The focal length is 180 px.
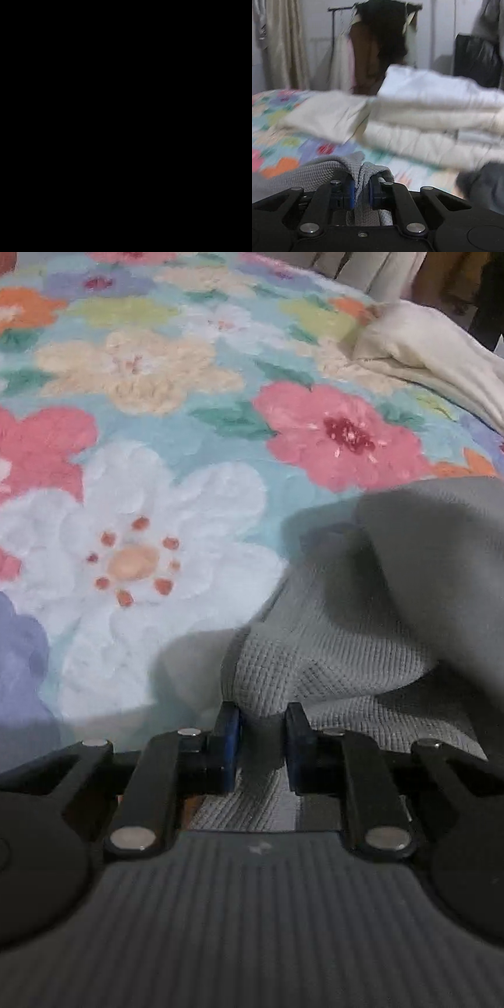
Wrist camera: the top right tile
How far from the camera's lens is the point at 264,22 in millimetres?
1032

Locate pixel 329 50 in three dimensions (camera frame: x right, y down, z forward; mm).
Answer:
(-398, -648, 1404)

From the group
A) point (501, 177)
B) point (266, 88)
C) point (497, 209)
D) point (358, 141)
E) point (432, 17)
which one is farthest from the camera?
point (266, 88)

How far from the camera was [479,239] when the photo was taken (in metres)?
0.04

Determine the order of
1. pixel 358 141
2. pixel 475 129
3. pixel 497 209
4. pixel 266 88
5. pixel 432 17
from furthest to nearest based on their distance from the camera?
1. pixel 266 88
2. pixel 432 17
3. pixel 358 141
4. pixel 475 129
5. pixel 497 209

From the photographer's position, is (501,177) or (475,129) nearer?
(501,177)

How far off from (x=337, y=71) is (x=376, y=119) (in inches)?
29.74

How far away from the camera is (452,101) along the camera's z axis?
0.40 metres

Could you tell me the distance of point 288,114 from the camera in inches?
21.18

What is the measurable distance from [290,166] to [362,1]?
1320 mm

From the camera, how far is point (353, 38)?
1035mm

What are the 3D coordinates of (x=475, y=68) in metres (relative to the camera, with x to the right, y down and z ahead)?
(0.579, -0.340, 0.916)

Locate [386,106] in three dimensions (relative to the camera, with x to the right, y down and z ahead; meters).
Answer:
(0.022, -0.049, 0.453)

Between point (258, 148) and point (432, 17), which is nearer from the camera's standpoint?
point (258, 148)

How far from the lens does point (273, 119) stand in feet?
1.93

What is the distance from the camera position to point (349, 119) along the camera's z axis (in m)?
0.55

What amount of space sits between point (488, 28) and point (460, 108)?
3.248ft

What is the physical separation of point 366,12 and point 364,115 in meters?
0.76

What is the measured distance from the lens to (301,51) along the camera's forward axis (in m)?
1.37

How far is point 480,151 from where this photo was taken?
0.37 m

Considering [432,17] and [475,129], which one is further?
[432,17]

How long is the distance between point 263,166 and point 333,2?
4.544ft

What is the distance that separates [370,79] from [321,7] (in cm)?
80.8
